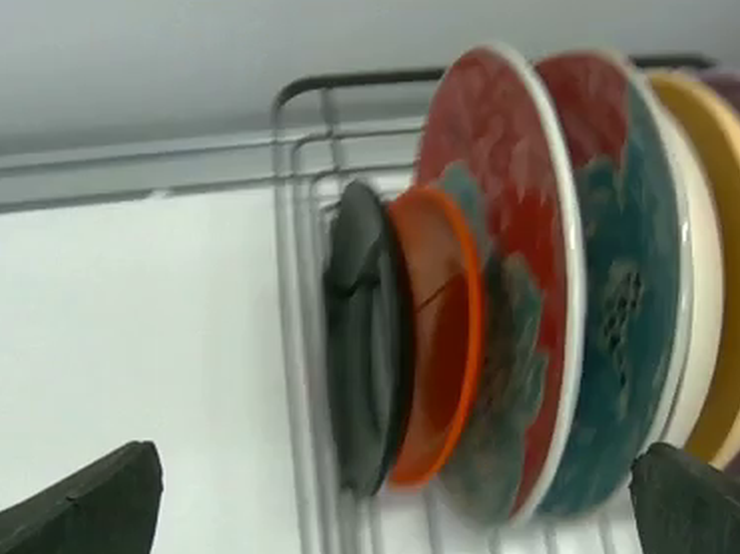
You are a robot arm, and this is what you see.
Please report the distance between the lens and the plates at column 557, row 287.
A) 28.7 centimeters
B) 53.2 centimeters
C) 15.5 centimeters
A)
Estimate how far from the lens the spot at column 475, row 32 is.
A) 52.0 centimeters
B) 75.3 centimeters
A)
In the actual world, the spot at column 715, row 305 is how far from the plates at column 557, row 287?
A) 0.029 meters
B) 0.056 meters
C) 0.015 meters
B)
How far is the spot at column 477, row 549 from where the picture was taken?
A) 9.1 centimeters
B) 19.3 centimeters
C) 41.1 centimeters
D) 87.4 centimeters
C)
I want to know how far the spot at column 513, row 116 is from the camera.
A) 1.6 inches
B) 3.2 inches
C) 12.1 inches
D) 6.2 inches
C)
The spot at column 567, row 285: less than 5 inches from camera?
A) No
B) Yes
A)
